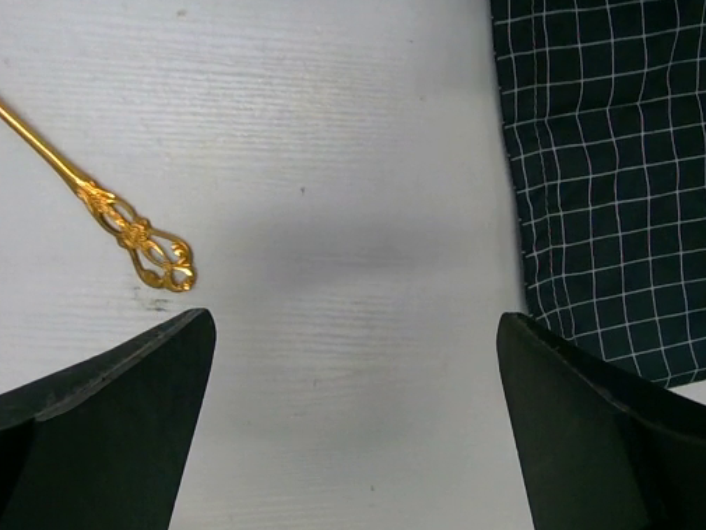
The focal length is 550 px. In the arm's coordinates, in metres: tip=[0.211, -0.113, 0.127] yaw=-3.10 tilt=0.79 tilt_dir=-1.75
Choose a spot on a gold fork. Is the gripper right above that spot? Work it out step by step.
Gold fork: pixel (153, 246)
Spot straight below the gripper: (313, 268)
Error right in the image ≈ -0.072 m
Error up in the image ≈ 0.012 m
Image right, in the arm's axes = (cos(yaw), sin(yaw)) = (cos(-3.10), sin(-3.10)) = (-0.999, -0.042)
Image up, in the arm's axes = (-sin(yaw), cos(yaw)) = (0.042, -0.999)
Move = error right × image right + error up × image up = -0.072 × (-0.999, -0.042) + 0.012 × (0.042, -0.999) = (0.072, -0.009) m
Target = tip + move = (0.211, -0.113) + (0.072, -0.009) = (0.283, -0.122) m
Distance to move = √(0.072² + (-0.009)²) = 0.073 m
Lined up (within 0.02 m)? 0.073 ≥ 0.02, so no
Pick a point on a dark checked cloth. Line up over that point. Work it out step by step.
Dark checked cloth: pixel (663, 74)
Spot straight below the gripper: (313, 268)
Error right in the image ≈ 0.175 m
Error up in the image ≈ 0.095 m
Image right, in the arm's axes = (cos(yaw), sin(yaw)) = (cos(-3.10), sin(-3.10)) = (-0.999, -0.042)
Image up, in the arm's axes = (-sin(yaw), cos(yaw)) = (0.042, -0.999)
Move = error right × image right + error up × image up = 0.175 × (-0.999, -0.042) + 0.095 × (0.042, -0.999) = (-0.171, -0.102) m
Target = tip + move = (0.211, -0.113) + (-0.171, -0.102) = (0.040, -0.215) m
Distance to move = √((-0.171)² + (-0.102)²) = 0.199 m
Lined up before the move (within 0.02 m)? 0.199 ≥ 0.02, so no
